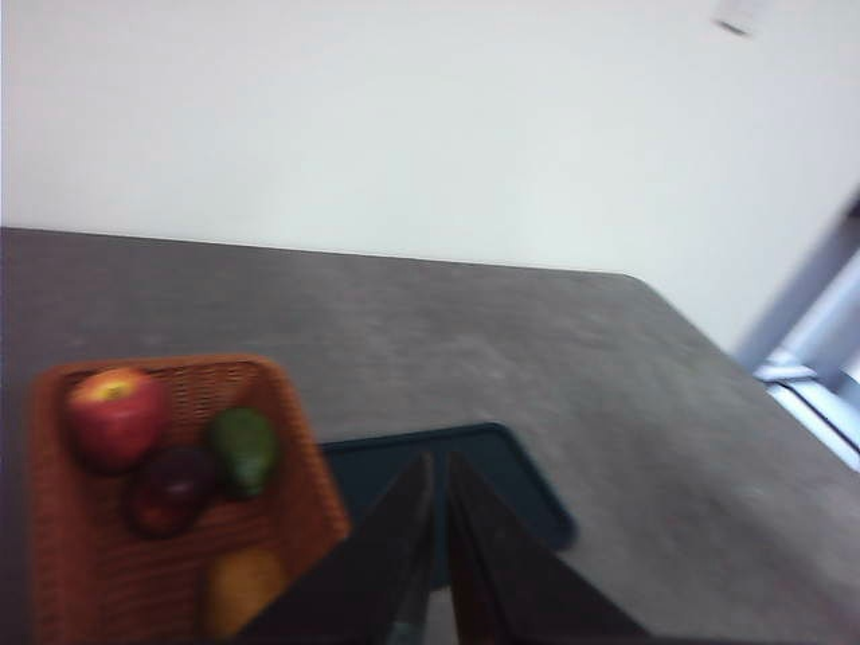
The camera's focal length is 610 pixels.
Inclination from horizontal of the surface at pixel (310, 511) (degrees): 67°
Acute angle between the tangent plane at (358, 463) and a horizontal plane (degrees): 1°
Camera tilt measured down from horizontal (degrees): 31°
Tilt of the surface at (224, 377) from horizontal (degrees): 74°
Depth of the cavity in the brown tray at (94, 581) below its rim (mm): 54mm
